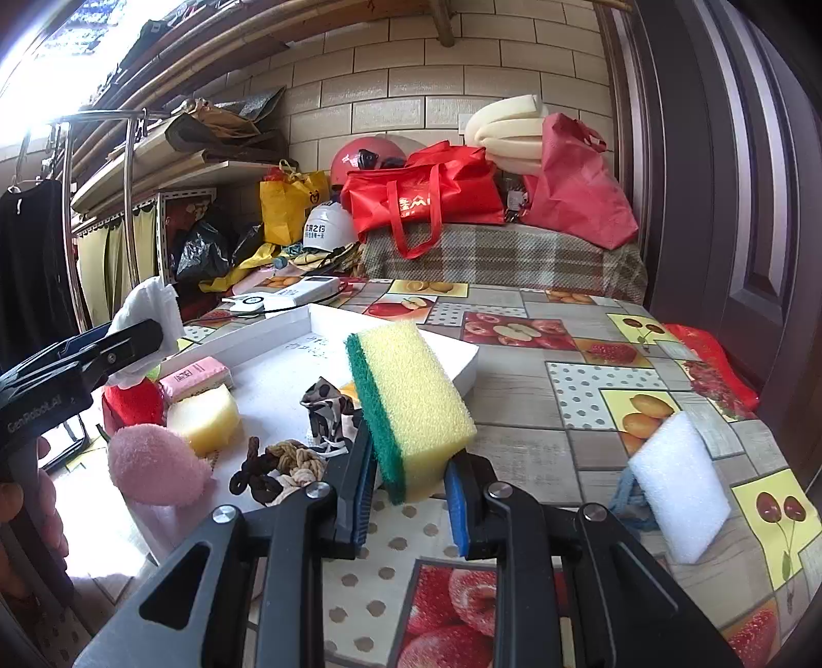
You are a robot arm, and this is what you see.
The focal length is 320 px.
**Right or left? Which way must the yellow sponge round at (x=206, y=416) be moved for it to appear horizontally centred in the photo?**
right

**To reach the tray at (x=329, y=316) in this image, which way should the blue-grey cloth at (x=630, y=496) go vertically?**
up

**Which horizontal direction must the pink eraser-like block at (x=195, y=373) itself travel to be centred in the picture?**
right

